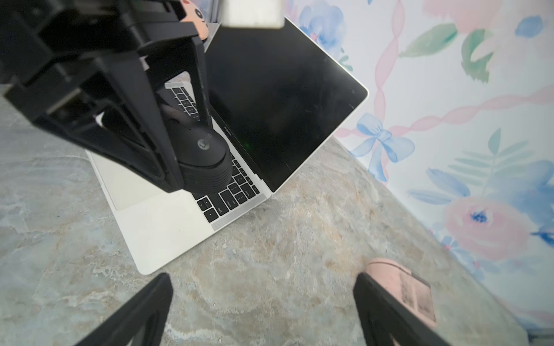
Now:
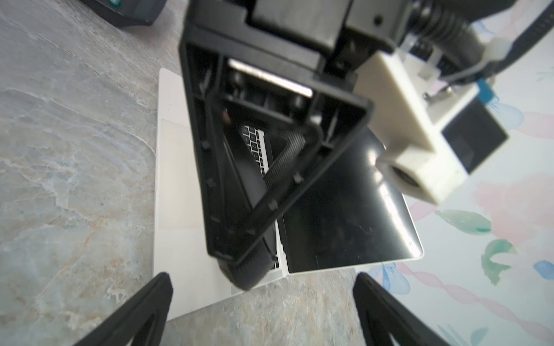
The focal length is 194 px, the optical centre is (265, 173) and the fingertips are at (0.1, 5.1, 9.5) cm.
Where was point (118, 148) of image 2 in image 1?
[54, 171]
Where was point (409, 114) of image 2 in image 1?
out of view
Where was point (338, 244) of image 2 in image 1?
[296, 140]
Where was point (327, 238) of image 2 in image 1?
[286, 142]
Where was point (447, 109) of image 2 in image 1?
out of view
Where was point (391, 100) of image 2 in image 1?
out of view
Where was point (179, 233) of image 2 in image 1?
[139, 207]
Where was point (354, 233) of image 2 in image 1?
[305, 121]
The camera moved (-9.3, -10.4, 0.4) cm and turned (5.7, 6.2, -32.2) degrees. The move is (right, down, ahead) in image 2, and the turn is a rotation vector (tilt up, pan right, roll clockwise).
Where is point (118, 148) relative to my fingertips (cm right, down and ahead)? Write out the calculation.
In image 1: (54, 171)
Lens distortion: small
Without the rotation = (54, 171) rotated by (-5.7, -6.2, 32.2) degrees = (43, 60)
Shift in y = 60 - 148 = -88 px
Pixels from centre = 60 - 173 = -113 px
Depth = (focal length * move down - pixels from centre * move ahead) / shift = (194 * (-10.4) - (-113) * 0.4) / (-88) = (-2017.6 - (-45.2)) / (-88) = -1972.4 / (-88) = 22.4 cm
Right of the camera ≈ -16.8 cm
Down from the camera ≈ -2.7 cm
Offset = (right, down, depth) - fingertips = (-16.8, -2.7, 22.4) - (0.1, 5.1, 9.5) = (-16.9, -7.8, 12.9) cm
Is that point where the fingertips would close? no
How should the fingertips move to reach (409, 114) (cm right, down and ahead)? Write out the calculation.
In image 1: out of view, so can't triangulate
Depth ≈ 8.7 cm
Right of the camera ≈ 6.5 cm
Down from the camera ≈ -2.5 cm
Offset = (right, down, depth) - fingertips = (6.5, -2.5, 8.7) - (0.1, 5.1, 9.5) = (6.4, -7.6, -0.8) cm
Is that point where the fingertips would close? no
